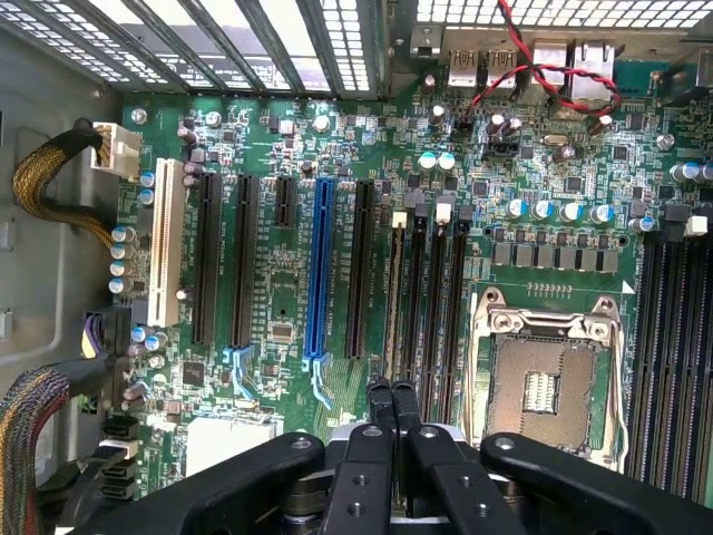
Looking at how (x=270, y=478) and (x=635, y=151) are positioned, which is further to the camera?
(x=635, y=151)

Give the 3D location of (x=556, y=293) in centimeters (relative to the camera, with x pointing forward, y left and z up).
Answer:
(21.9, -10.1, -1.1)

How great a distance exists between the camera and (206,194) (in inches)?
8.84

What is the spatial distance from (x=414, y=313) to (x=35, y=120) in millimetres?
195

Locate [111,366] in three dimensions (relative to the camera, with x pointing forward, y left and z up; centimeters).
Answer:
(19.2, 10.7, -4.1)

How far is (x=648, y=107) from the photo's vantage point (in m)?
0.21

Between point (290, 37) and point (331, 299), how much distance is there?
122mm

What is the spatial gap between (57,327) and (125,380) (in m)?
0.04

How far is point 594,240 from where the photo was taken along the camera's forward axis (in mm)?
216

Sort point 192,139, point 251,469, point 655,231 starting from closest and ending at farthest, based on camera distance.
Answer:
point 251,469 < point 655,231 < point 192,139

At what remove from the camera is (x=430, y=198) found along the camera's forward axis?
0.22 metres

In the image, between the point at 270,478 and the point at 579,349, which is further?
the point at 579,349

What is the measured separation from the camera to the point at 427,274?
0.22m

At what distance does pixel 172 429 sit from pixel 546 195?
0.23 meters

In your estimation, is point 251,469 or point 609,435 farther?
point 609,435

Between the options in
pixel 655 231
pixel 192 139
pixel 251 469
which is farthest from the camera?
pixel 192 139

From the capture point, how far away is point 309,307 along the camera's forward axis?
0.725ft

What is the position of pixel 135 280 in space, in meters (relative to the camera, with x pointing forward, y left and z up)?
(0.237, 0.120, -0.004)

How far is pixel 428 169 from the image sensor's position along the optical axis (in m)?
0.22

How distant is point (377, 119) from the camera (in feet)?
0.74

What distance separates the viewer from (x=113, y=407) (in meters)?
0.24

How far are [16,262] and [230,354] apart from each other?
0.330ft

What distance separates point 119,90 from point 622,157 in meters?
0.26
